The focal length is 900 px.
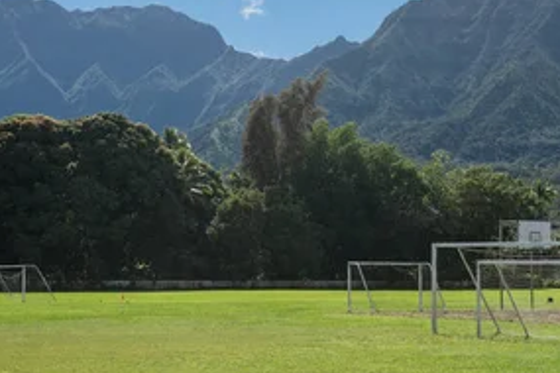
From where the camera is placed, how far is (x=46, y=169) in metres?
65.8

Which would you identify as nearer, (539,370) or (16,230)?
(539,370)

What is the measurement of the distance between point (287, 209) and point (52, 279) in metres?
18.3

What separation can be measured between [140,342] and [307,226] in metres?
51.4

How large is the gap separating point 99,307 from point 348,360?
78.3 feet

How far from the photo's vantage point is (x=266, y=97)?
259 feet

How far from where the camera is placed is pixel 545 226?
1893 inches

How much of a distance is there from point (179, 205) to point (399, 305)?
32.4 m

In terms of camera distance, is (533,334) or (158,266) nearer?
(533,334)

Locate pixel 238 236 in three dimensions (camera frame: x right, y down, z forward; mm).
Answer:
(-3077, 3803, 69498)

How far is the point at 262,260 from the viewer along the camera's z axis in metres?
69.6

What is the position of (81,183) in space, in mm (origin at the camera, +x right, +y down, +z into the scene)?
(-13649, -224, 64266)

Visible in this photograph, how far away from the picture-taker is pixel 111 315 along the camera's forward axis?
32.3 m

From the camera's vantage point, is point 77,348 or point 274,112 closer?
point 77,348

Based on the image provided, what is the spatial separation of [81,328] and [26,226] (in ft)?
129

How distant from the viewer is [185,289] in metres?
66.2

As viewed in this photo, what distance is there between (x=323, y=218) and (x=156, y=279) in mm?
16058

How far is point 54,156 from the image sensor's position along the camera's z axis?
218 feet

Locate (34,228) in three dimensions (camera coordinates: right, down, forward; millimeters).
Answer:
(-16400, 2817, 62760)

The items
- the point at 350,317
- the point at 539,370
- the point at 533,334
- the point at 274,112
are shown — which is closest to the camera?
the point at 539,370

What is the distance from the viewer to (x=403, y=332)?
23.6 metres

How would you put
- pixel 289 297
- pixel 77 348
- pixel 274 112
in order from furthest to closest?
pixel 274 112, pixel 289 297, pixel 77 348

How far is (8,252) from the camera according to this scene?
209 feet
